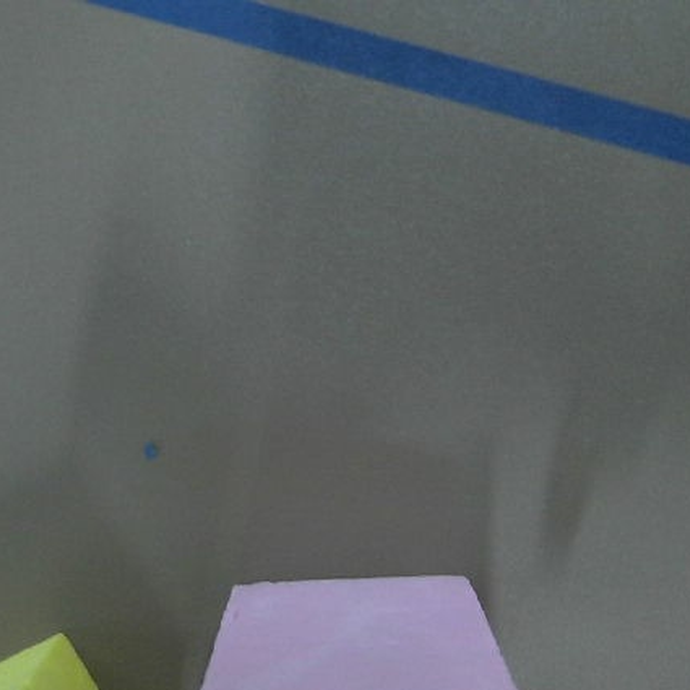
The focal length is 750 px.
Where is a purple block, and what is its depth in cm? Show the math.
Location: (340, 677)
Edges: (207, 677), (508, 677)
Apparent size = 508 − 207 = 301 px
Real size ≈ 6.1 cm
Distance = focal length × real size ÷ apparent size = 750 × 6.1 ÷ 301 = 15.2 cm
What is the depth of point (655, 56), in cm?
17.9
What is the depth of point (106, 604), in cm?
21.0
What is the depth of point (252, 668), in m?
0.157
